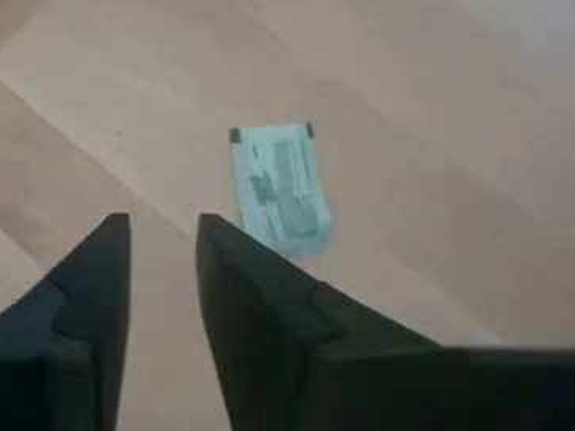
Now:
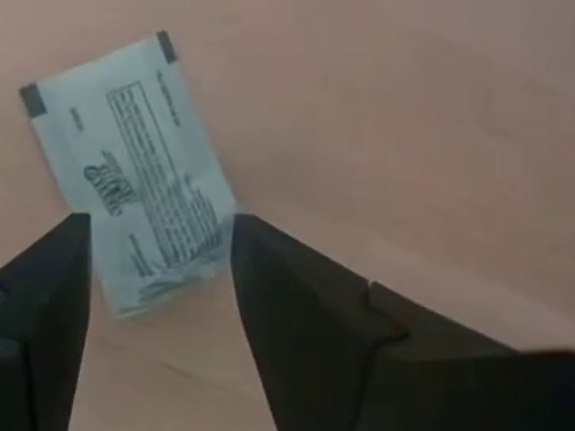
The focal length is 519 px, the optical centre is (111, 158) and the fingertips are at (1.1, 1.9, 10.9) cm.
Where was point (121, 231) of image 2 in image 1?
[263, 213]
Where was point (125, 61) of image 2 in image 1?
[287, 130]
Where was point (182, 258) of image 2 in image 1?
[294, 235]
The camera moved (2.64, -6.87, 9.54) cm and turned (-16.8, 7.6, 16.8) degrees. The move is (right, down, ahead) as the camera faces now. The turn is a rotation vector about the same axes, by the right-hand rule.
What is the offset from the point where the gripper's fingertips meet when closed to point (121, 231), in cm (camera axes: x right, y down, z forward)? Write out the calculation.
In image 1: (263, 213)
Lens distortion: small
With the camera's turn undone = (263, 213) rotated by (16.8, -7.6, -16.8) degrees = (181, 26)
Parallax in y = 26 − 231 = -205 px
Pixels from centre = 26 − 158 = -132 px
Depth = (focal length × move down − pixels from centre × move ahead) / parallax = (519 × (-6.87) − (-132) × 9.54) / (-205) = (-3565.53 − (-1259.28)) / (-205) = -2306.25 / (-205) = 11.2 cm
Right of the camera = (x − centre x) × depth / focal length = (121 − 111) × 11.2 / 519 = 0.2 cm
Down from the camera = (y − centre y) × depth / focal length = (231 − 158) × 11.2 / 519 = 1.6 cm
Offset = (right, down, depth) − fingertips = (0.2, 1.6, 11.2) − (1.1, 1.9, 10.9) = (-0.9, -0.3, 0.3) cm
Between the fingers? yes
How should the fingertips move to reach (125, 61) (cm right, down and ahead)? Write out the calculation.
In image 1: (287, 130)
Lens distortion: small
With the camera's turn undone = (287, 130) rotated by (16.8, -7.6, -16.8) degrees = (185, -67)
Parallax in y = -67 − 61 = -128 px
Pixels from centre = -67 − 158 = -225 px
Depth = (focal length × move down − pixels from centre × move ahead) / parallax = (519 × (-6.87) − (-225) × 9.54) / (-128) = (-3565.53 − (-2146.5)) / (-128) = -1419.03 / (-128) = 11.1 cm
Right of the camera = (x − centre x) × depth / focal length = (125 − 111) × 11.1 / 519 = 0.3 cm
Down from the camera = (y − centre y) × depth / focal length = (61 − 158) × 11.1 / 519 = -2.1 cm
Offset = (right, down, depth) − fingertips = (0.3, -2.1, 11.1) − (1.1, 1.9, 10.9) = (-0.8, -4.0, 0.2) cm
Between the fingers? no
